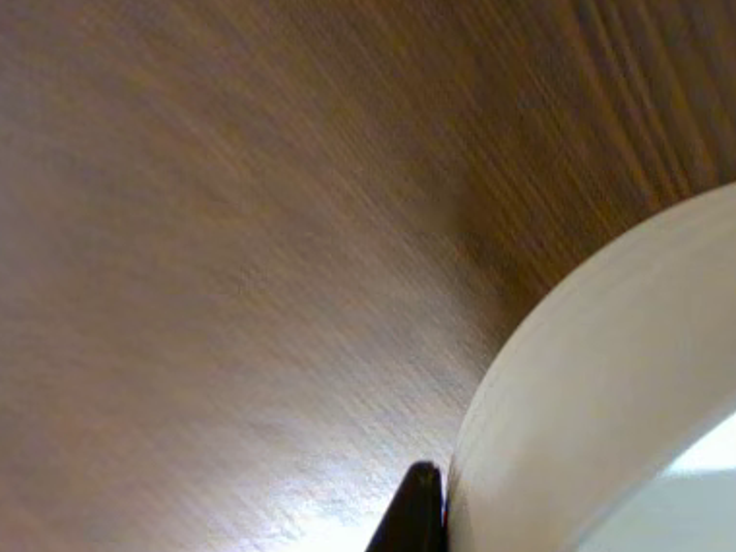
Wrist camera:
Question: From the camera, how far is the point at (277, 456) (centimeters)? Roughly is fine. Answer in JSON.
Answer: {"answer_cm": 13}

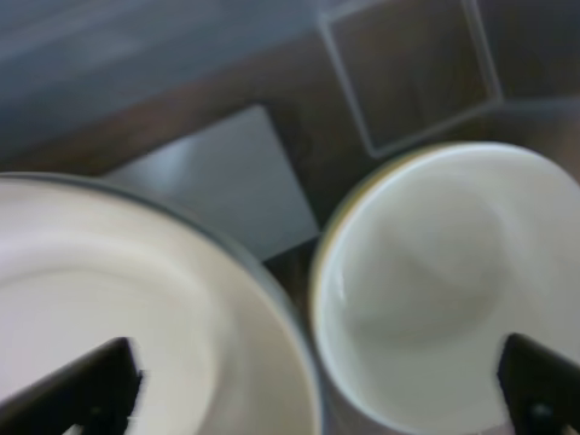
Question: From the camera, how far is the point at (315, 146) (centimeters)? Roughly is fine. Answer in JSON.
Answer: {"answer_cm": 19}

